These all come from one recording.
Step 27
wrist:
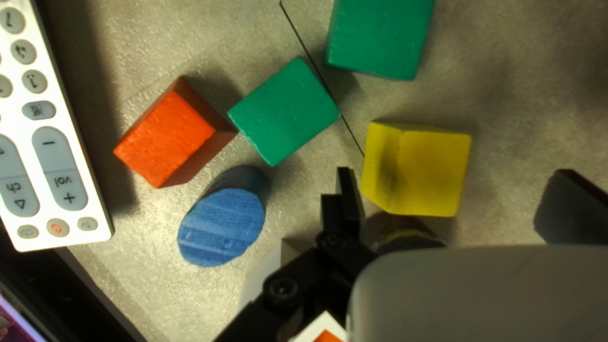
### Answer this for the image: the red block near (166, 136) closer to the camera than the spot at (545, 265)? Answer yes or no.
No.

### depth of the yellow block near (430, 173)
6.2 inches.

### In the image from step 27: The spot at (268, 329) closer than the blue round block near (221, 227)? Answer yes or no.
Yes.

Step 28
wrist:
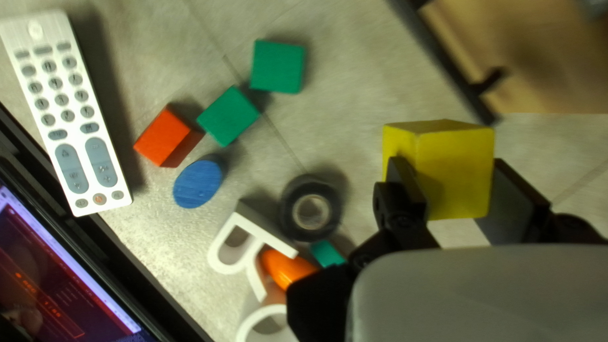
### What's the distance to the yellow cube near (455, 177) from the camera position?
5.6 inches.

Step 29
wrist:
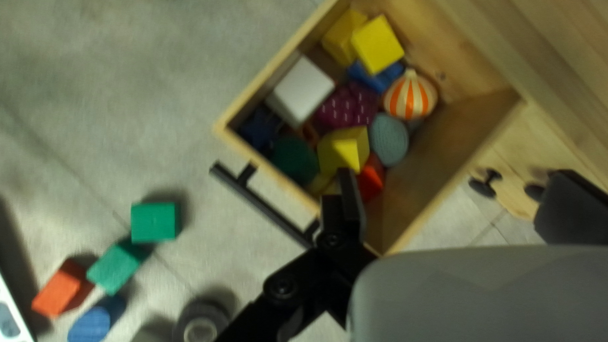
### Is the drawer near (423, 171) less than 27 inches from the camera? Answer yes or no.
Yes.

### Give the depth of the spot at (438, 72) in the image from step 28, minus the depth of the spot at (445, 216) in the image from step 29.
-3.7 inches.

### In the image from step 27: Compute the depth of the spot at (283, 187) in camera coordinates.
7.5 inches.

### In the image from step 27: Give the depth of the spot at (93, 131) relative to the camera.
7.0 inches.

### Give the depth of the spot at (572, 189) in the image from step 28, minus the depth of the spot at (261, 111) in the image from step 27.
8.0 inches.

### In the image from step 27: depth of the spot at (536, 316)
2.6 inches.

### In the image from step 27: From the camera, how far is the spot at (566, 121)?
7.5 inches.

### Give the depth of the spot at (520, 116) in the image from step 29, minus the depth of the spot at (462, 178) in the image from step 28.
4.7 inches.

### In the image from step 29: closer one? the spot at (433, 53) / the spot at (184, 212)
The spot at (433, 53).

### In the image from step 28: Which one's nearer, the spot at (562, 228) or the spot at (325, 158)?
The spot at (562, 228).

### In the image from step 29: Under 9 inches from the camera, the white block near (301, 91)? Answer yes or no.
No.

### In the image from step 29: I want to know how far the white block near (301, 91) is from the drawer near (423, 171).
4.9 inches.

